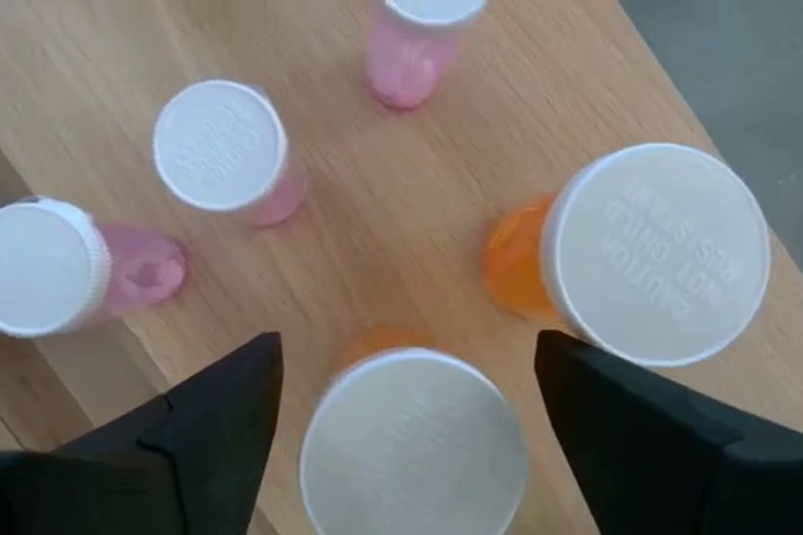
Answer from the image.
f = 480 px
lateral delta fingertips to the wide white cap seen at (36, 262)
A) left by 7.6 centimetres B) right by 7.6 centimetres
A)

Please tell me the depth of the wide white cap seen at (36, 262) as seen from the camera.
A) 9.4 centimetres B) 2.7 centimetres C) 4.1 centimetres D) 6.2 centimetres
A)

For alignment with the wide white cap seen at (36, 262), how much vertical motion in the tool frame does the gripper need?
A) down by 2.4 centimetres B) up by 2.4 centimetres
B)

